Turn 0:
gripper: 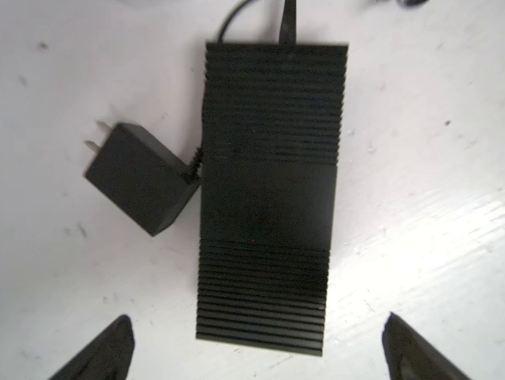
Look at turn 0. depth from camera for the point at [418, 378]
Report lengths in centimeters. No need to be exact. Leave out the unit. 8
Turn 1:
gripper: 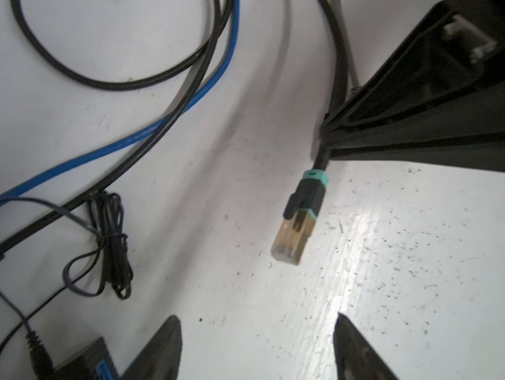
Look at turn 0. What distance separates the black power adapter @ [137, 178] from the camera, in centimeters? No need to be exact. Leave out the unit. 14
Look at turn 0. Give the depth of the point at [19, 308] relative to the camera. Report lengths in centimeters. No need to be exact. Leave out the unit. 18
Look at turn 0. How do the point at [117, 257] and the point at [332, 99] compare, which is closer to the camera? point at [332, 99]
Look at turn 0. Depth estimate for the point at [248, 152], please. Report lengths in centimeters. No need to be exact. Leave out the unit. 12
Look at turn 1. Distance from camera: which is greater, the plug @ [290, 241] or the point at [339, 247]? point at [339, 247]
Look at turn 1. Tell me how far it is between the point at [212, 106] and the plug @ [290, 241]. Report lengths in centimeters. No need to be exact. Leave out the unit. 15
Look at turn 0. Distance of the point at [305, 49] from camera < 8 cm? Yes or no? no
